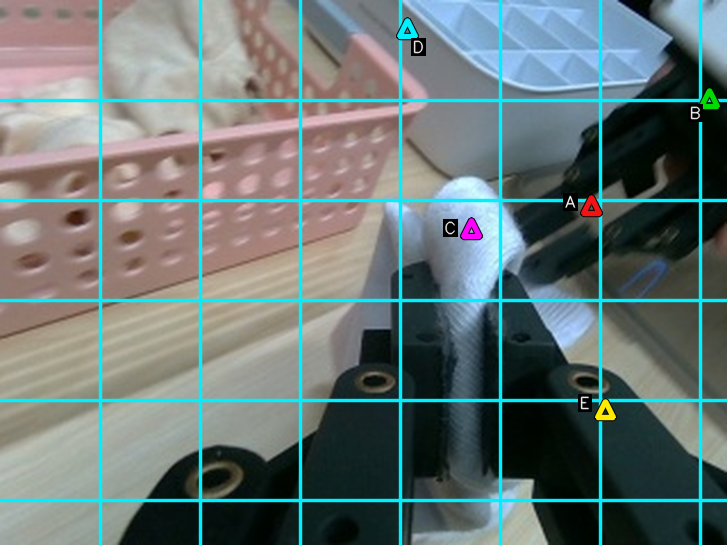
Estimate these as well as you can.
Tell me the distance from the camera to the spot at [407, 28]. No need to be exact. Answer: Roughly 31 cm.
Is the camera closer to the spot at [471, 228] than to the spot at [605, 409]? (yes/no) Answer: No.
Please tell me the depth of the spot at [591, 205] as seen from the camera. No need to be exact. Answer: Roughly 35 cm.
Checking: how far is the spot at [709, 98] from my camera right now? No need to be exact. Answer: Roughly 19 cm.
